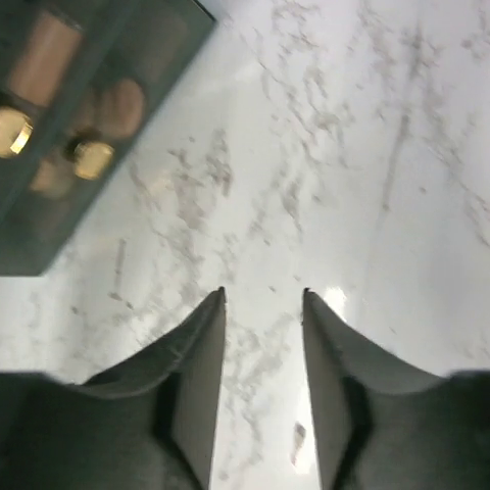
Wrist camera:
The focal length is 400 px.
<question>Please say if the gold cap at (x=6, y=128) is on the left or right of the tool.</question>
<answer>left</answer>
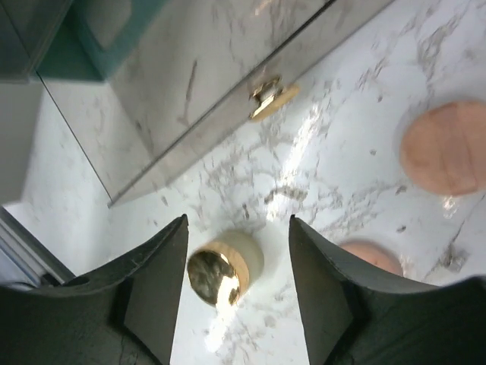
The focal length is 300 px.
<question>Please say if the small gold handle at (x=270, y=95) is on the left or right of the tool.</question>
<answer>right</answer>
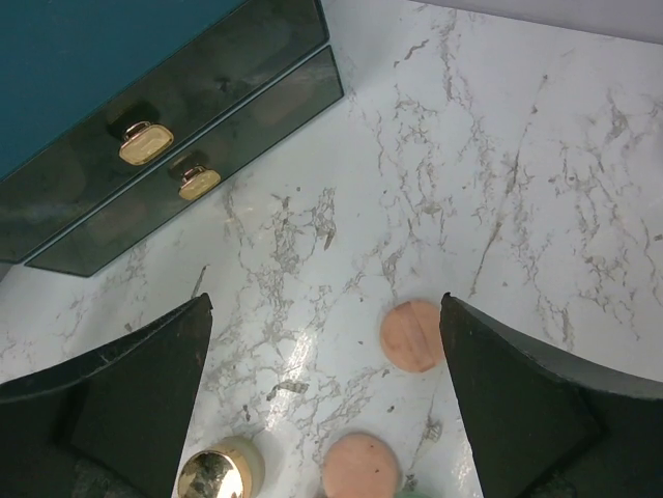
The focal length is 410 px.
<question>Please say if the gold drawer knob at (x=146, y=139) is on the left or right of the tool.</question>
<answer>left</answer>
